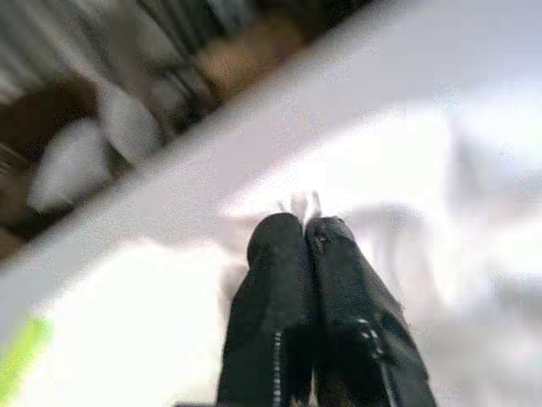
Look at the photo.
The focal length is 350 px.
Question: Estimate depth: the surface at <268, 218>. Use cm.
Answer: 9.3cm

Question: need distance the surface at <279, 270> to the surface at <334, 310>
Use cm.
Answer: 1.3cm

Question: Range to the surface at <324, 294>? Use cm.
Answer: 6.5cm

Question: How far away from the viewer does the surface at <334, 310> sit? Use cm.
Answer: 6.2cm

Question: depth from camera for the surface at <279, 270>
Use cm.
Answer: 6.9cm

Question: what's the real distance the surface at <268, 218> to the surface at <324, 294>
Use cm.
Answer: 3.3cm

